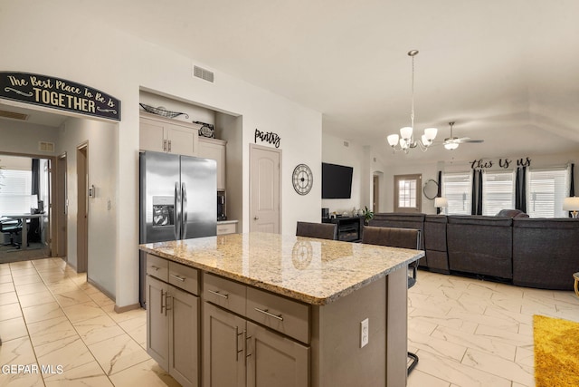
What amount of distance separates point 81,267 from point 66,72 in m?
3.35

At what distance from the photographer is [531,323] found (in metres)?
2.83

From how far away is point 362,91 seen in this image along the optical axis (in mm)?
4723

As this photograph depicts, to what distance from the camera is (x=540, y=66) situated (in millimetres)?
3672

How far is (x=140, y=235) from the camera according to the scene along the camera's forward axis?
10.1 feet

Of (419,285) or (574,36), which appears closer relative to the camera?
(574,36)

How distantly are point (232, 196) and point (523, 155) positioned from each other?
28.6 ft

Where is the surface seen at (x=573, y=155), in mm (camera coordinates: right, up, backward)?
(7676, 1028, -7559)

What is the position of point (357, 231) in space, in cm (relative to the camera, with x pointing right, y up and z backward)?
(189, -105, -772)

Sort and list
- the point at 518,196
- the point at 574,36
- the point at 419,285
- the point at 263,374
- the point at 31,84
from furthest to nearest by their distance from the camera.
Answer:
1. the point at 518,196
2. the point at 419,285
3. the point at 574,36
4. the point at 31,84
5. the point at 263,374

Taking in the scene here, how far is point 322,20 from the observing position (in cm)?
282

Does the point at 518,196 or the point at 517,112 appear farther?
the point at 518,196

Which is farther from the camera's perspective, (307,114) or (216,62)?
(307,114)

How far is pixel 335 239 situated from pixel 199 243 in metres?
1.21

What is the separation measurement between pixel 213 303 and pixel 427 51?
3624mm

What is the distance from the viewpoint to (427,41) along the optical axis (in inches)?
124

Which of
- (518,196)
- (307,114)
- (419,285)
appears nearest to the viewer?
(419,285)

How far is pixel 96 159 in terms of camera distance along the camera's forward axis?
3.80 m

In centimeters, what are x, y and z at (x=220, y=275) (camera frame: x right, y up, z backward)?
(-36, -43, -145)

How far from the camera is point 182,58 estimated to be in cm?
360

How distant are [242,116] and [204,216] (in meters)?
1.73

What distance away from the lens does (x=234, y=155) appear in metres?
4.43

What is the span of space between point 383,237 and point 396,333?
887 mm
